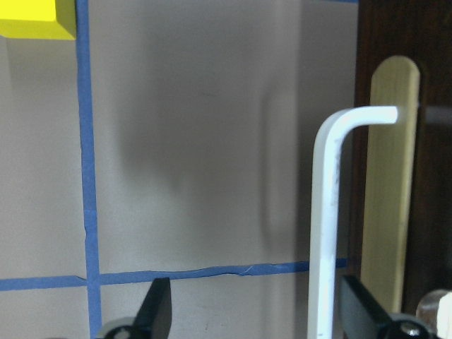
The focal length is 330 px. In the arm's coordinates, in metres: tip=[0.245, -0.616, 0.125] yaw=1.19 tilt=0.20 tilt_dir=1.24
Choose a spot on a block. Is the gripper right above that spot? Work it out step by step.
Block: pixel (25, 19)
Going straight down, the gripper lands at: (214, 221)
Offset right in the image ≈ -0.121 m
Offset up in the image ≈ 0.148 m
Image right, in the arm's axes = (cos(yaw), sin(yaw)) = (cos(1.19), sin(1.19)) = (0.372, 0.928)
Image up, in the arm's axes = (-sin(yaw), cos(yaw)) = (-0.928, 0.372)
Move = offset right × image right + offset up × image up = -0.121 × (0.372, 0.928) + 0.148 × (-0.928, 0.372) = (-0.182, -0.057) m
Goal = tip + move = (0.245, -0.616) + (-0.182, -0.057) = (0.063, -0.673) m
Length of the move = √((-0.182)² + (-0.057)²) = 0.191 m
Lined up (within 0.02 m)? 0.191 ≥ 0.02, so no
